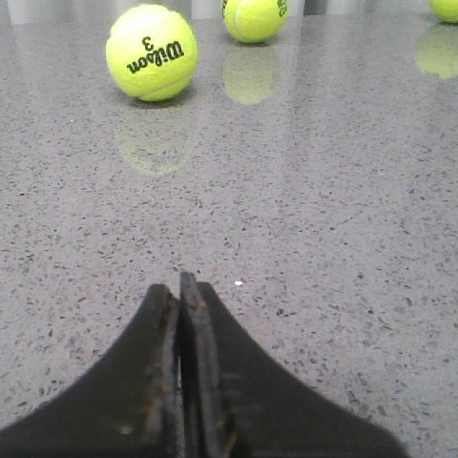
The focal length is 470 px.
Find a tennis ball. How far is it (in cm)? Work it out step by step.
Location: (152, 45)
Opposite edges: (106, 52), (197, 52)
Apparent span = 197 - 106 = 91 px
Real span: about 6.6 cm
Depth = focal length * real span / apparent span = 470 * 6.6 / 91 = 34.1 cm
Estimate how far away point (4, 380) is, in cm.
15.9
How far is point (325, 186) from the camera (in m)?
0.254
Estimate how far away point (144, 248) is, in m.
0.215
